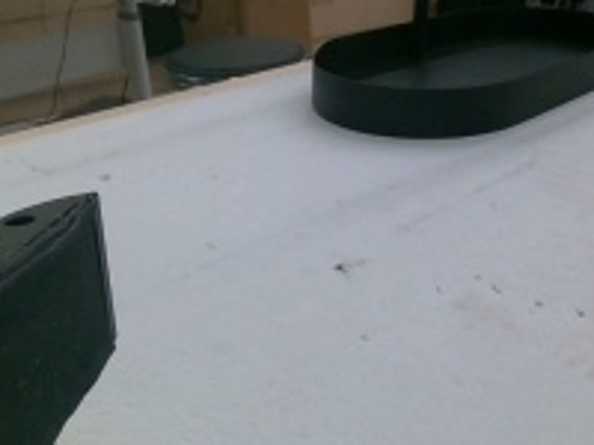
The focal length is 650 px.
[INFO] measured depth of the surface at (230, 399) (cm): 19.2
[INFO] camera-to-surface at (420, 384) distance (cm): 19.2
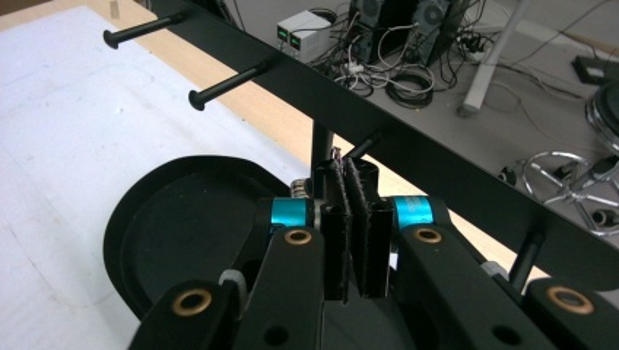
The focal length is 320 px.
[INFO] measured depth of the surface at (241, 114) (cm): 41.4
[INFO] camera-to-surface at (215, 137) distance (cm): 36.8
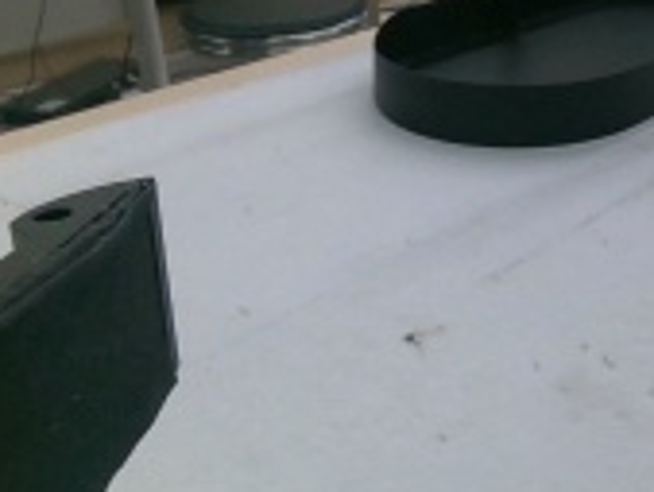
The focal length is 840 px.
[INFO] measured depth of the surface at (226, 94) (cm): 46.1
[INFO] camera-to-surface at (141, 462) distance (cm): 22.9
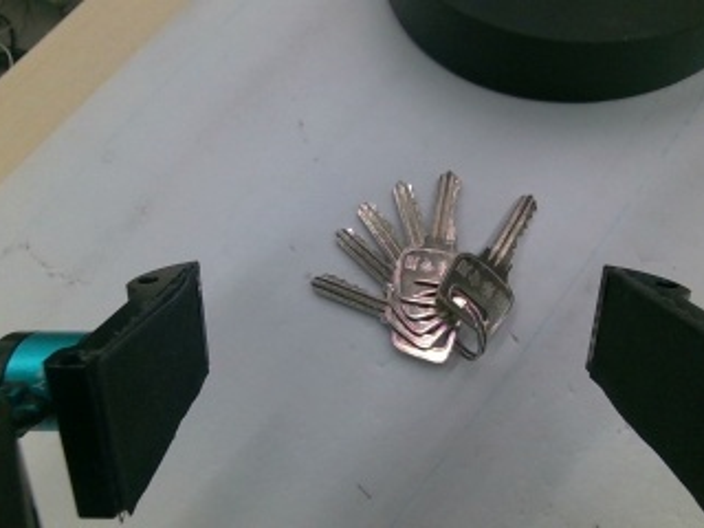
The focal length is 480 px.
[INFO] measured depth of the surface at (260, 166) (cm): 18.5
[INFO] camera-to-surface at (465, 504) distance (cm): 13.7
